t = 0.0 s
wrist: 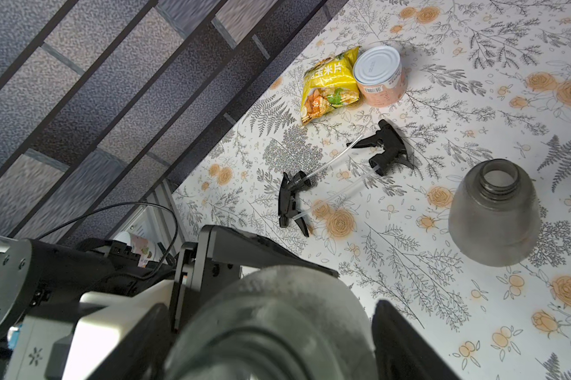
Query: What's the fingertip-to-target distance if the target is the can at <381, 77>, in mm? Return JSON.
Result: {"value_mm": 434}
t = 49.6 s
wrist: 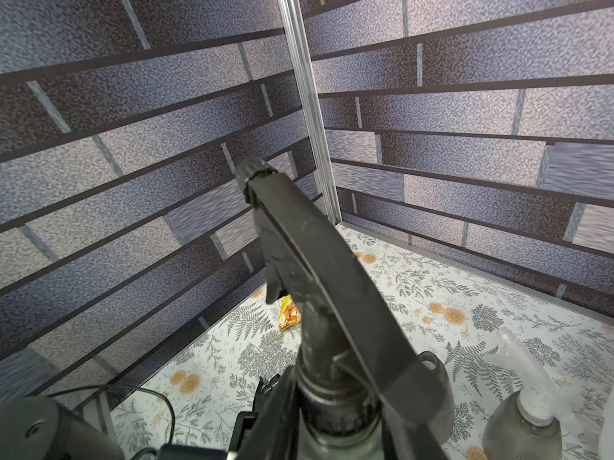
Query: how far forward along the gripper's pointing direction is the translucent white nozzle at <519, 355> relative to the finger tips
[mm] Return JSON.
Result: {"value_mm": 128}
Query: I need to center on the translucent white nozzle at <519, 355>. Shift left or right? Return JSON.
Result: {"value": "right"}
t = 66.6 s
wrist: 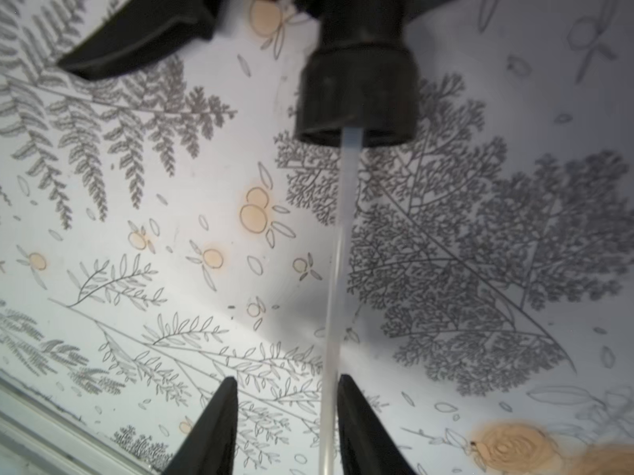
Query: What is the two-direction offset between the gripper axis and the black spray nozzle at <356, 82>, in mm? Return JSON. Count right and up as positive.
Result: {"right_mm": 16, "up_mm": 91}
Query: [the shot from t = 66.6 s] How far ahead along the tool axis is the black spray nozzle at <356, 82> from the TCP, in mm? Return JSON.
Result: {"value_mm": 9}
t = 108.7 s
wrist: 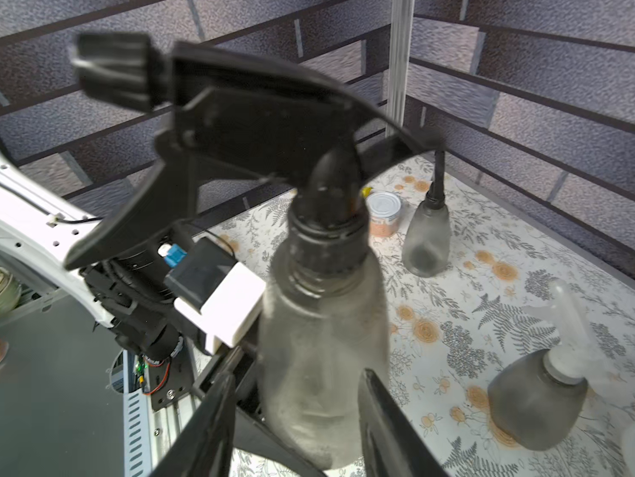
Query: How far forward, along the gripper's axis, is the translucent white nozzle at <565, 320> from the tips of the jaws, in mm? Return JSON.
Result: {"value_mm": 147}
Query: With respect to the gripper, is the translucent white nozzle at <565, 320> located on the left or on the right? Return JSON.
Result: {"value": "right"}
